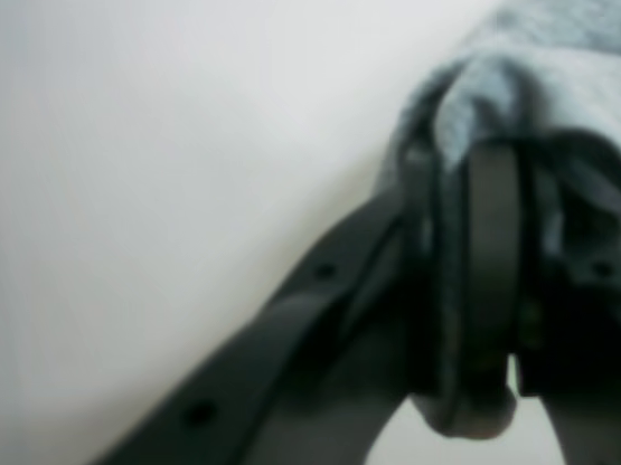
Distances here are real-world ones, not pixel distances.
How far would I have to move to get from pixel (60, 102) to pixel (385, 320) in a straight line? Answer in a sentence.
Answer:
My estimate is 30.2 cm.
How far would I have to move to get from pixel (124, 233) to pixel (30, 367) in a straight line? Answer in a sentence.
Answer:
My estimate is 10.2 cm.
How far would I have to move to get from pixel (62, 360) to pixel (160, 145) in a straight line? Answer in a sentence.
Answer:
My estimate is 12.7 cm.
